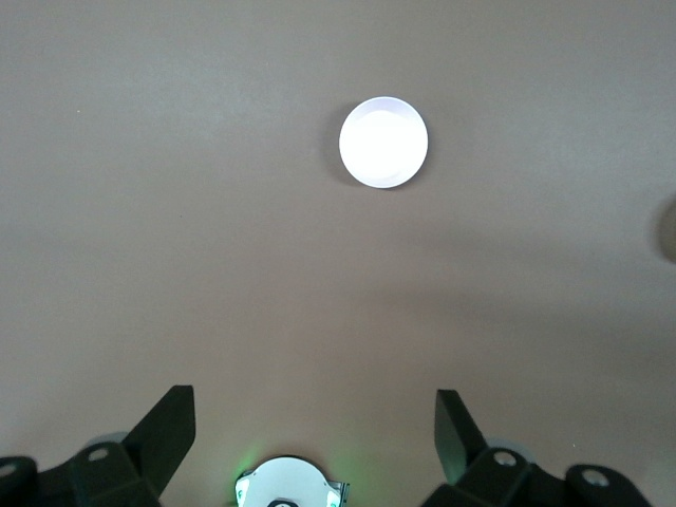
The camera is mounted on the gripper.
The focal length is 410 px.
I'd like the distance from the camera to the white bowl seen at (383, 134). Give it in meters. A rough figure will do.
0.59
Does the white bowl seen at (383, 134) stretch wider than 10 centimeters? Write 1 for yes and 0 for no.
1
